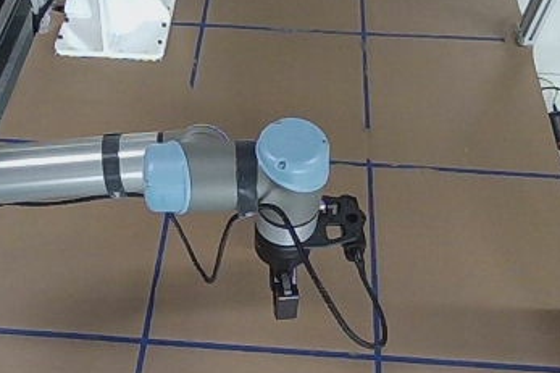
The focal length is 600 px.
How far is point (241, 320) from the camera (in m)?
1.043
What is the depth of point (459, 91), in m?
1.360
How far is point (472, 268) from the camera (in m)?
1.104
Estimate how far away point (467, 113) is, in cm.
132.0
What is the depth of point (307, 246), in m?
0.722
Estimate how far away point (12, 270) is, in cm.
109.8
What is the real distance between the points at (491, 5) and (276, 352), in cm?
106.0
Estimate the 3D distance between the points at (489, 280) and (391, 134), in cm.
36.6
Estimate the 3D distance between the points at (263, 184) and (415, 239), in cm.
61.6
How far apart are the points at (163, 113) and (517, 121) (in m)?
0.776
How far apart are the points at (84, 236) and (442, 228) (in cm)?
68.8
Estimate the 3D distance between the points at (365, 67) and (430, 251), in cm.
48.9
